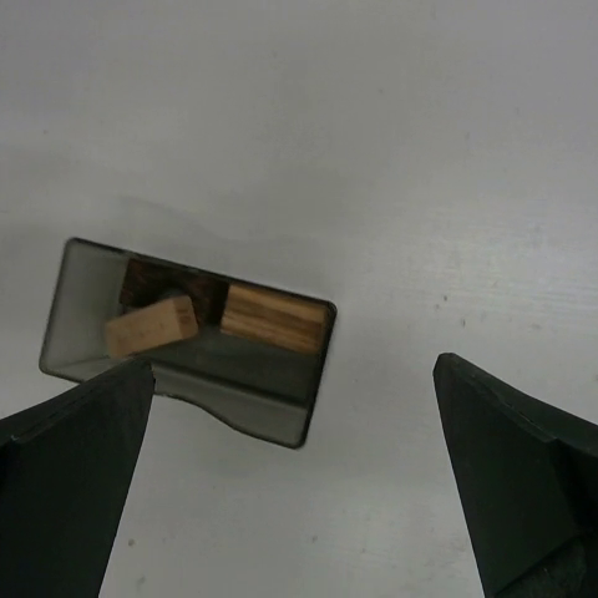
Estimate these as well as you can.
### Camera's view: is rightward or leftward the way to push the tan block at (150, 327) so it ends up touching the browner block at (273, 318)?
rightward

### Suppose the tan block at (150, 327) and the browner block at (273, 318) swapped spots. In the image, which side of the browner block at (273, 318) would the tan block at (150, 327) then be on: right or left?
right

### If the camera panned left, would the dark block at (158, 284)'s distance from the centre of the view grow?
no

